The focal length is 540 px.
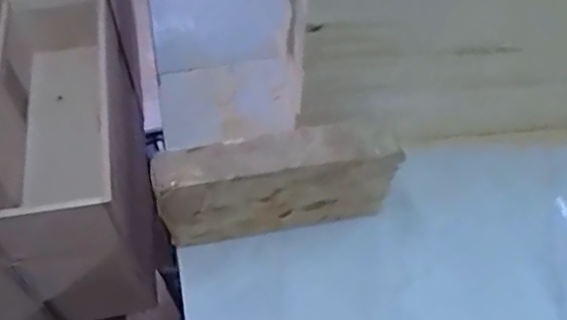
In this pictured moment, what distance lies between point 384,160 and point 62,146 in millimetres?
369

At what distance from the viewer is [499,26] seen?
19.38 inches

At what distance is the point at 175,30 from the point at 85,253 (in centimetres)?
40.7

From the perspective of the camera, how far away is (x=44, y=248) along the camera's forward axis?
0.554m

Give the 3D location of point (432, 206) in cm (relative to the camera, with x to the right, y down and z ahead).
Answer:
(14.5, 4.5, 53.1)

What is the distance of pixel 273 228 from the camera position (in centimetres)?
51.9

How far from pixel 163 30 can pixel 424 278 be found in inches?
22.35

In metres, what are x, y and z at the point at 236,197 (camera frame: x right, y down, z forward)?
(-0.040, 0.032, 0.465)

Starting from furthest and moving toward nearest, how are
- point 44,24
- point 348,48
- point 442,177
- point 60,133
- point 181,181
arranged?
point 44,24, point 60,133, point 442,177, point 348,48, point 181,181

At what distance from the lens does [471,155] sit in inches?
21.56

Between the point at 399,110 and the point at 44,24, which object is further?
the point at 44,24

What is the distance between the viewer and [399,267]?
19.65 inches

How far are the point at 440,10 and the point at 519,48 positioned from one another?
0.102 meters

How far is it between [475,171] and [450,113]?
0.209 feet

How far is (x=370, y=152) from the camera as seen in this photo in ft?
1.501

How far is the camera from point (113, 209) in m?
0.530

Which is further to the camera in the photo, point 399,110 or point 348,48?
point 399,110

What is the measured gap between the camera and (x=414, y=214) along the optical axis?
20.76 inches

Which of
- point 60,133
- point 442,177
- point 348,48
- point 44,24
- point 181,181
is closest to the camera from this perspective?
point 181,181

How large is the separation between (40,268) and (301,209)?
0.300 m

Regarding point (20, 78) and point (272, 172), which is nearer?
point (272, 172)

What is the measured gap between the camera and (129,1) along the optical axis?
1089 mm

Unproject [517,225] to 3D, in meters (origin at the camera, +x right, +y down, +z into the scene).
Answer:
(0.223, 0.063, 0.521)
